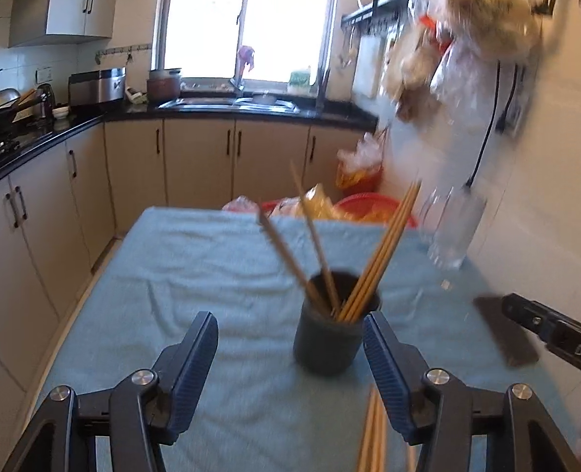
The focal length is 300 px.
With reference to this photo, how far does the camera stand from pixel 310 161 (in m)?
1.51

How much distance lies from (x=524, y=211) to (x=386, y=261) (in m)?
0.49

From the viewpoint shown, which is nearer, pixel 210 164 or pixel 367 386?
pixel 367 386

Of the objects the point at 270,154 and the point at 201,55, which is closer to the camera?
the point at 270,154

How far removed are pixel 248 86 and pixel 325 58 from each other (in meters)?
0.54

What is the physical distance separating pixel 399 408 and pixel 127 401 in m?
0.08

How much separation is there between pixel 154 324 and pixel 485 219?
0.77 metres

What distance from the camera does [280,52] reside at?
5.709 ft

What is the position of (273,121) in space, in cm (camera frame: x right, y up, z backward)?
(-8.2, 55.6, -138.6)

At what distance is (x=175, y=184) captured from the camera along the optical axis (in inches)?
59.44

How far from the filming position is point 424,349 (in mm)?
365

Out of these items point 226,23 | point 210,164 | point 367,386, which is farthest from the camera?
point 226,23

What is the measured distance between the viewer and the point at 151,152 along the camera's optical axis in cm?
139.8

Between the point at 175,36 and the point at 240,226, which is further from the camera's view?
the point at 175,36

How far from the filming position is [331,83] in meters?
1.75

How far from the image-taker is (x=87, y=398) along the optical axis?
2.57 inches

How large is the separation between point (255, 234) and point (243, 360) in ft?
0.90

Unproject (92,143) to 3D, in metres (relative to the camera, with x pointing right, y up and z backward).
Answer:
(-0.974, 0.461, -1.204)

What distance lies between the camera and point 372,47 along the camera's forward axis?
4.523 ft

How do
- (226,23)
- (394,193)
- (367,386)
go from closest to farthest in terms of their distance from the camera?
(367,386), (394,193), (226,23)

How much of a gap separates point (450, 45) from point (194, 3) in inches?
69.40

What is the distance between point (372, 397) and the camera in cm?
29.8

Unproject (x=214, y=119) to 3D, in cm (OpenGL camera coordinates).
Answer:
(-36.9, 56.6, -135.2)
